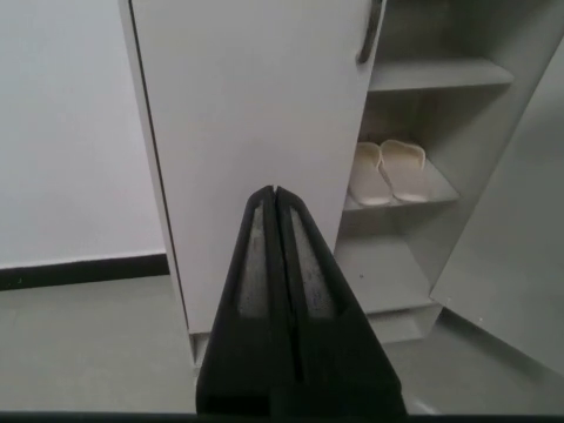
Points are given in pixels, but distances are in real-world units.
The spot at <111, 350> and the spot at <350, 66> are 616 millimetres apart.
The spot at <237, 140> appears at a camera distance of 367 millimetres.
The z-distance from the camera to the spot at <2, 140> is 540 millimetres.
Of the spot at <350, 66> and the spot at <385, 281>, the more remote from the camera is the spot at <385, 281>.
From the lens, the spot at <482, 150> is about 530 millimetres away.
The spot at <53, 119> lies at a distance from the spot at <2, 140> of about 88 millimetres.
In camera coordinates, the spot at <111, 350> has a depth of 663 millimetres.
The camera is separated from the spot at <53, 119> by 538 millimetres.
